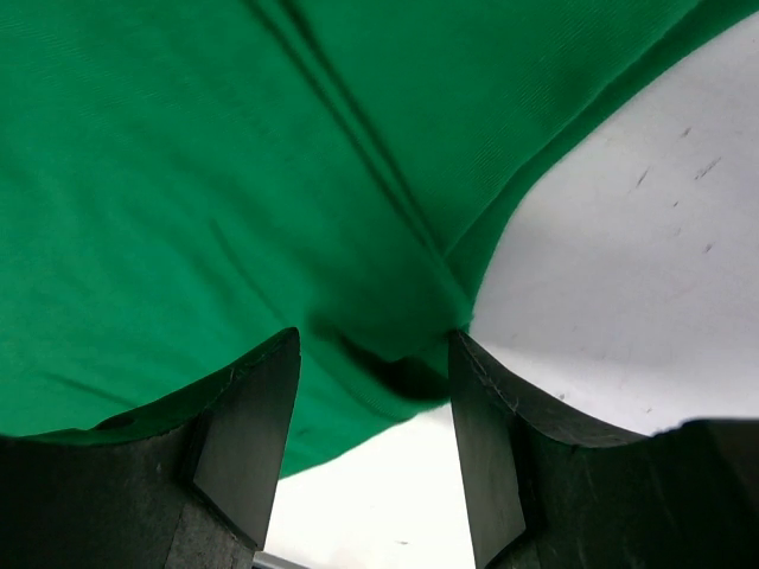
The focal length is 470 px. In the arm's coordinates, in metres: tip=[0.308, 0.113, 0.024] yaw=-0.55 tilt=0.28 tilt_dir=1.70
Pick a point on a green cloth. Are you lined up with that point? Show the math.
Green cloth: pixel (230, 172)
Spot straight below the gripper: (373, 338)
Gap right in the image ≈ -0.035 m
Gap up in the image ≈ 0.055 m
Image right, in the arm's axes = (cos(yaw), sin(yaw)) = (cos(-0.55), sin(-0.55)) = (0.853, -0.523)
Image up, in the arm's axes = (-sin(yaw), cos(yaw)) = (0.523, 0.853)
Move = gap right · image right + gap up · image up = -0.035 · (0.853, -0.523) + 0.055 · (0.523, 0.853) = (-0.001, 0.065) m
Goal = tip + move = (0.308, 0.113) + (-0.001, 0.065) = (0.307, 0.178) m
Distance to move = √((-0.001)² + 0.065²) = 0.065 m
Lined up (within 0.02 m)? 0.065 ≥ 0.02, so no
